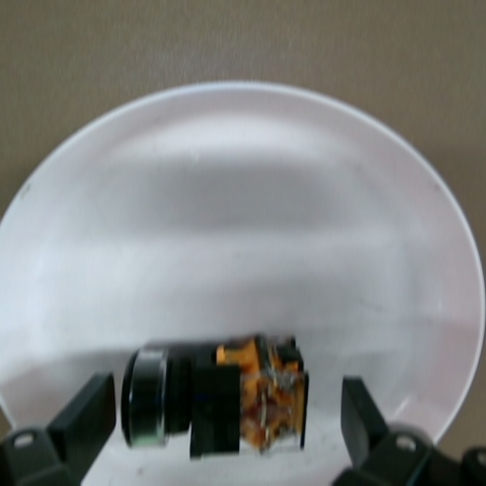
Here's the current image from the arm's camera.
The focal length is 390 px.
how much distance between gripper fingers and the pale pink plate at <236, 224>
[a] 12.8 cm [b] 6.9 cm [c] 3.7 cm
[b]
